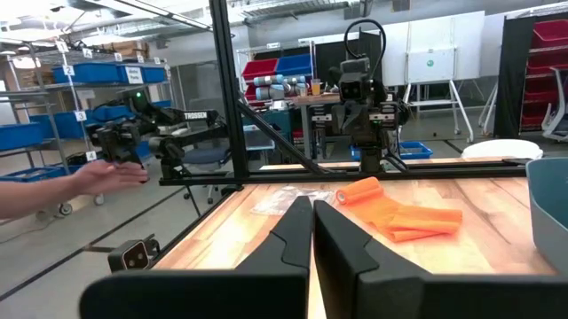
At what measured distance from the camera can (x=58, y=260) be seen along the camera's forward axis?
2169 mm

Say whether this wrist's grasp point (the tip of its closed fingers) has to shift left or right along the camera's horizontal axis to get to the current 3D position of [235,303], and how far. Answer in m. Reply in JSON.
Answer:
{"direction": "left", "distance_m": 0.017}

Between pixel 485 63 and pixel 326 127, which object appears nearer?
pixel 326 127

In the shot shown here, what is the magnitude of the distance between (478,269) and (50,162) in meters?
4.40

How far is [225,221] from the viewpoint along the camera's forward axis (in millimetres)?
598

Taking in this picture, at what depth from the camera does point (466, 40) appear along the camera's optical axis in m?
3.82

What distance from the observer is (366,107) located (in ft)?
1.85

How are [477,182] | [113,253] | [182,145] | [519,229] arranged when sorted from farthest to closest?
[182,145]
[477,182]
[519,229]
[113,253]

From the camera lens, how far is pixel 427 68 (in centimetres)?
395.3

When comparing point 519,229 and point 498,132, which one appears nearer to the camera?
point 519,229

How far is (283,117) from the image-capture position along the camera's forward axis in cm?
251.9

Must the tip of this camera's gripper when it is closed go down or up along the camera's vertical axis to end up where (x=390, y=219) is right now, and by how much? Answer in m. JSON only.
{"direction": "down", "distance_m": 0.085}

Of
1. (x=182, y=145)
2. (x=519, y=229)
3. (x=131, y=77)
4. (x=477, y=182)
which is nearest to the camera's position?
(x=519, y=229)

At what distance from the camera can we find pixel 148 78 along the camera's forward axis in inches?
152.32

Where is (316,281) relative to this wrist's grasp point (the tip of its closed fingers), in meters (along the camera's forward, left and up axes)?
(0.277, -0.031, -0.144)

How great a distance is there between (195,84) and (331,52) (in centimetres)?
232.1

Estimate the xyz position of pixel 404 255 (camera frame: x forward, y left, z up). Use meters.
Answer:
(0.419, -0.174, -0.139)

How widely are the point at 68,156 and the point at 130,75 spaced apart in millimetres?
1185

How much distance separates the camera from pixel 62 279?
1.92 meters

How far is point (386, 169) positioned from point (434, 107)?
4.44 metres

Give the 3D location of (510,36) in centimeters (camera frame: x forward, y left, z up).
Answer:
(351.5, -277.8, 153.4)

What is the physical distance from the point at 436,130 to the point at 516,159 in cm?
410.1

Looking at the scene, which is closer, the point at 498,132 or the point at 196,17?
the point at 498,132

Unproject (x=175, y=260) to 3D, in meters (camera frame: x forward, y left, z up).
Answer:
(0.472, 0.182, -0.164)

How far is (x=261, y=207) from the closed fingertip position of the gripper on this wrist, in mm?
543

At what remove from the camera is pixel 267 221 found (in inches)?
22.77

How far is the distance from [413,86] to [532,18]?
148.8 centimetres
